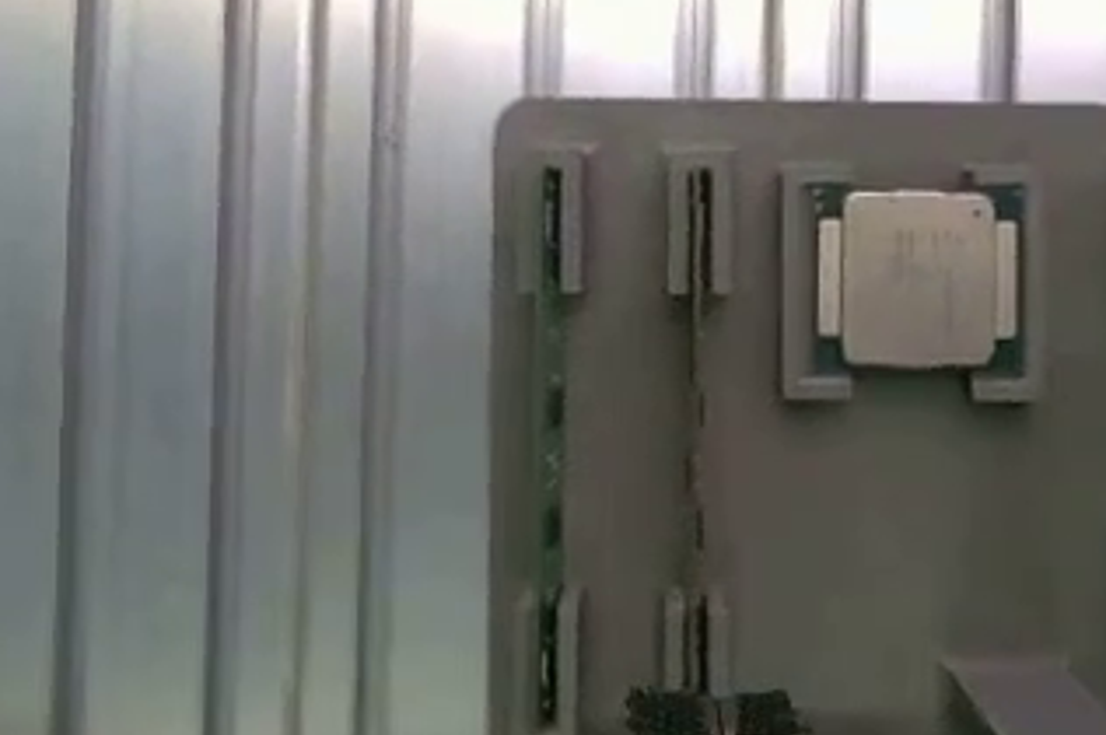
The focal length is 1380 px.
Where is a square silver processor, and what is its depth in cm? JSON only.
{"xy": [918, 253], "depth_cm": 33.9}
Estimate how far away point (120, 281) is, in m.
0.360
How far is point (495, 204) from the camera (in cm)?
35.6
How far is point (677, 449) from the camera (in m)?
0.350
